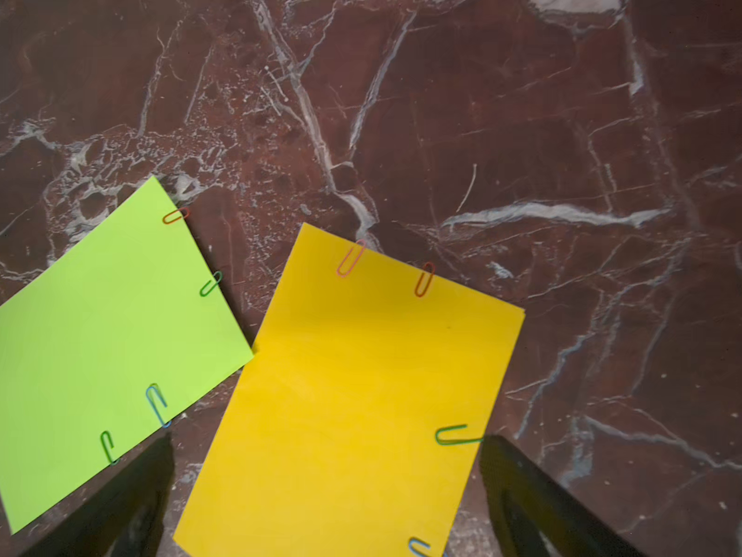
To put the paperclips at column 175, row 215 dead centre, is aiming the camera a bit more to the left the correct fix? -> yes
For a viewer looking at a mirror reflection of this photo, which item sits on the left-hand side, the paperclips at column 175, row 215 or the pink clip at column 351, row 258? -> the pink clip
